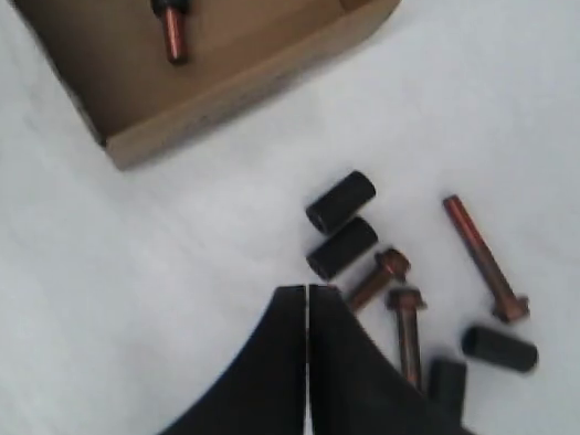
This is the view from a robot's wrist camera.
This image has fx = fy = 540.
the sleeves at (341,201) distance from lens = 276 millimetres
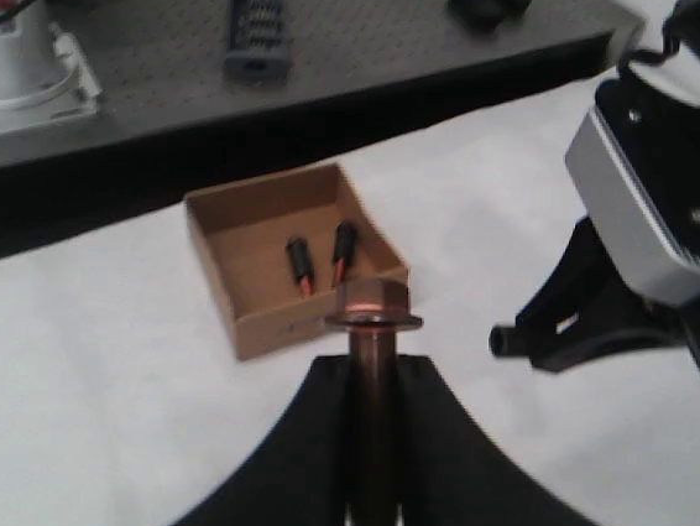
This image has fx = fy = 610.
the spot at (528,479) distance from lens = 77 millimetres
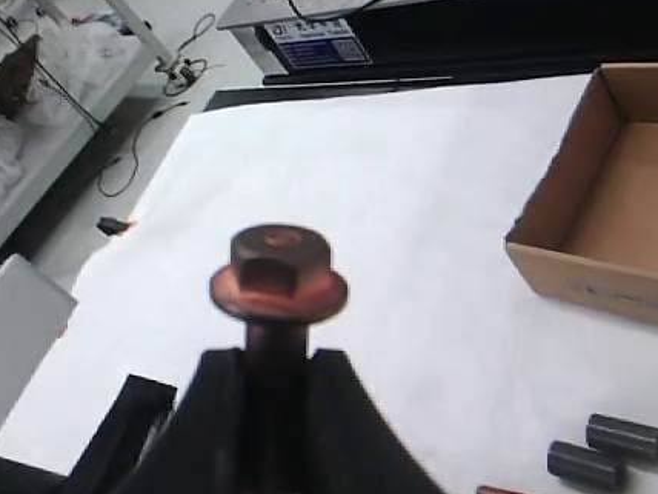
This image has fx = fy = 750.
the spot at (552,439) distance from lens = 423 millimetres
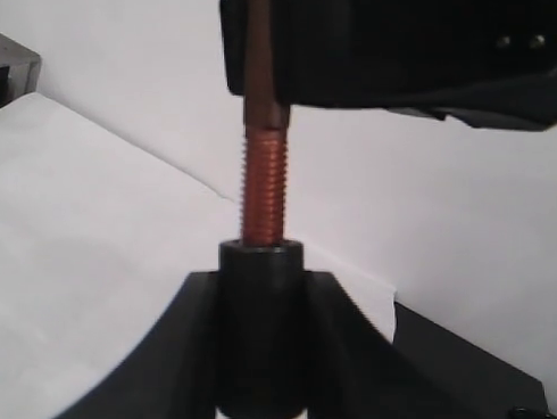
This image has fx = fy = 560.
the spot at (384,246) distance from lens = 736 millimetres
